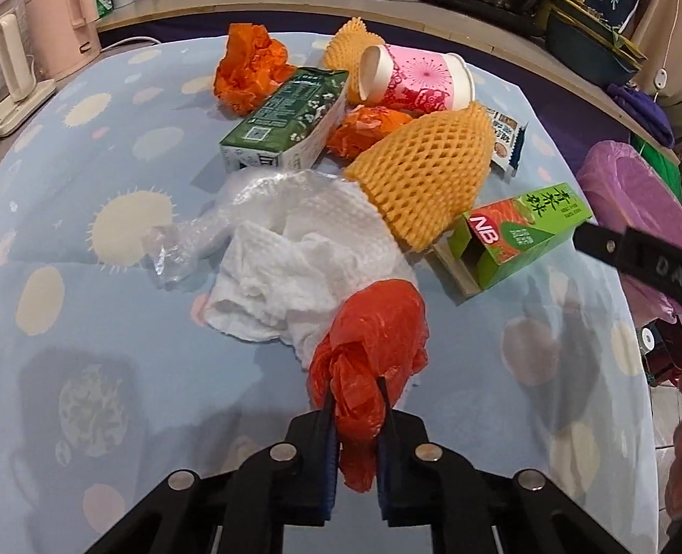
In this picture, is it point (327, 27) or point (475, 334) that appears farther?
point (327, 27)

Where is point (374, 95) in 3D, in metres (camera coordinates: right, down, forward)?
(0.025, -0.142, 0.234)

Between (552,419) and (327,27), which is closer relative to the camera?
(552,419)

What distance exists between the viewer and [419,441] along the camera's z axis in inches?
3.06

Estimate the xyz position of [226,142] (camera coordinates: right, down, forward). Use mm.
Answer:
(-66, -79, 177)

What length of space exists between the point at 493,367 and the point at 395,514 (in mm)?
139

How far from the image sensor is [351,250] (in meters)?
0.164

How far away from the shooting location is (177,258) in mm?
165

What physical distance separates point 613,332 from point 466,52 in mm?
473

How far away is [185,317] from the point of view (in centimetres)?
16.8

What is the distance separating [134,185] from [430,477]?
0.841ft

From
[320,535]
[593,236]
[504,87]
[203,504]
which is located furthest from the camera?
[504,87]

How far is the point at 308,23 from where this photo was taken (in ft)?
1.444

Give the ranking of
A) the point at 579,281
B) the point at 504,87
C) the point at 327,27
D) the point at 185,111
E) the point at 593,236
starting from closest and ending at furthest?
1. the point at 593,236
2. the point at 579,281
3. the point at 185,111
4. the point at 504,87
5. the point at 327,27

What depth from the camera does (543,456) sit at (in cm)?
14.9

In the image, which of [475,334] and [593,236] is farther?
[475,334]

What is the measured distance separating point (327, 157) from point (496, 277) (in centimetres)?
14.8

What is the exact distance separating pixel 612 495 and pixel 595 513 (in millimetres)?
24

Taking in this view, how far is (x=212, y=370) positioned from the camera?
0.513ft

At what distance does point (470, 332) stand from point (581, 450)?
0.373 feet

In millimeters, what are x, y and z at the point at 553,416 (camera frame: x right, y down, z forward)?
(131, 84, 163)

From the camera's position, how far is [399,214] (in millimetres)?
177

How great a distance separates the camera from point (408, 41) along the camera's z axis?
438 millimetres
